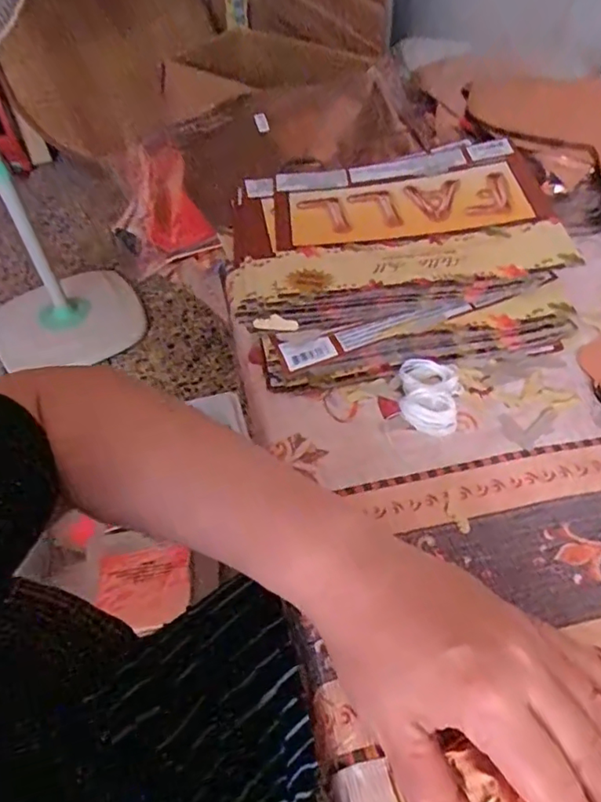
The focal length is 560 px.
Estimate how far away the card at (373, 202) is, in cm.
42.4
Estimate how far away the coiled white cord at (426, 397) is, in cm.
34.6
